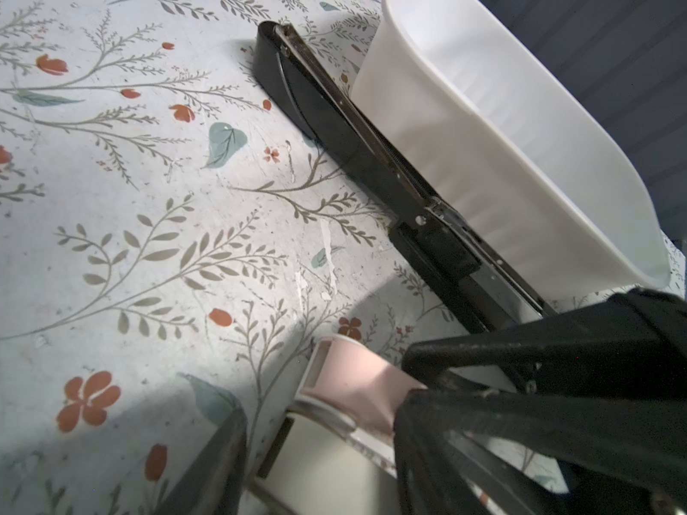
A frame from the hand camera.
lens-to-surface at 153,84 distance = 14.5 centimeters.
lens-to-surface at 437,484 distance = 6.6 centimeters.
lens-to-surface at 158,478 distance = 9.0 centimeters.
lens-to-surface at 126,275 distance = 10.6 centimeters.
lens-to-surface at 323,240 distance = 16.1 centimeters.
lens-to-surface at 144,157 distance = 12.7 centimeters.
